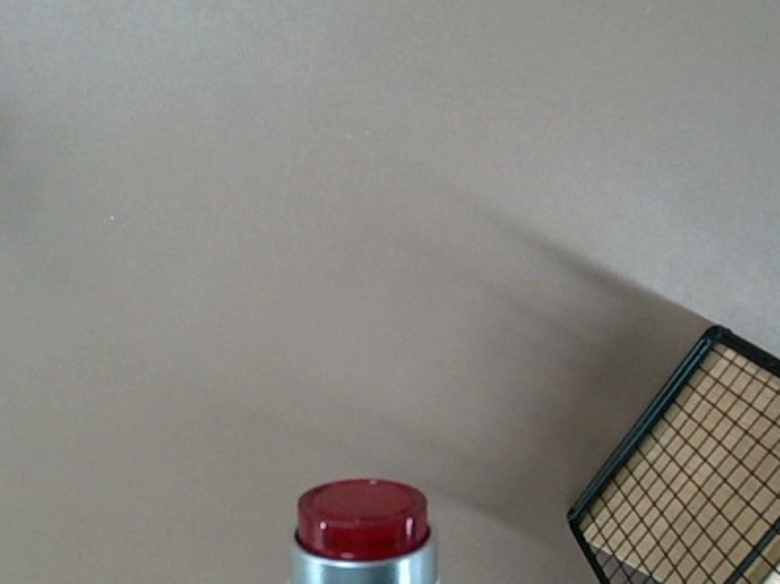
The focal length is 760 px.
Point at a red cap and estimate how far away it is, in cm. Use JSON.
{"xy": [362, 518], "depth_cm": 13.3}
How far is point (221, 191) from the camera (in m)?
0.421
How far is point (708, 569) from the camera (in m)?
0.396
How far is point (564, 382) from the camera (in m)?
0.476
